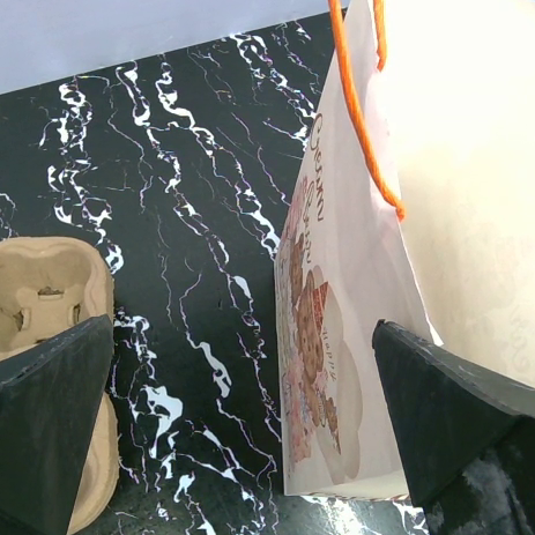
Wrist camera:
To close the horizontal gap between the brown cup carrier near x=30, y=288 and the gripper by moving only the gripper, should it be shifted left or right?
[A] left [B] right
[A] left
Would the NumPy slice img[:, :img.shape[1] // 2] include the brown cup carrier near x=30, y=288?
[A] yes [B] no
[A] yes
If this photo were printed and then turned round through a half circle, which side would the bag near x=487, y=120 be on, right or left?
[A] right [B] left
[B] left
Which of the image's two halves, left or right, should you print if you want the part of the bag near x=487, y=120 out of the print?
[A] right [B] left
[B] left
